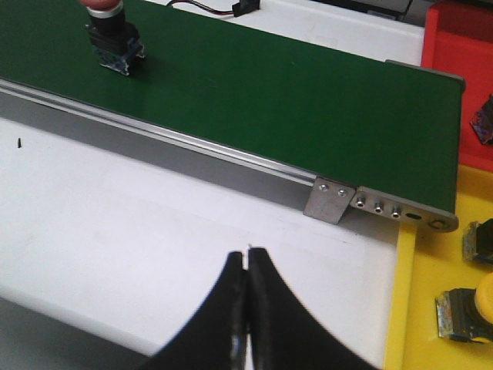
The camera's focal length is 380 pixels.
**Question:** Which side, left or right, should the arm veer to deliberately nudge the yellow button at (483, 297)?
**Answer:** right

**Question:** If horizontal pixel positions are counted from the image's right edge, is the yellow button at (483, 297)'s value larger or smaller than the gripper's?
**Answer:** smaller

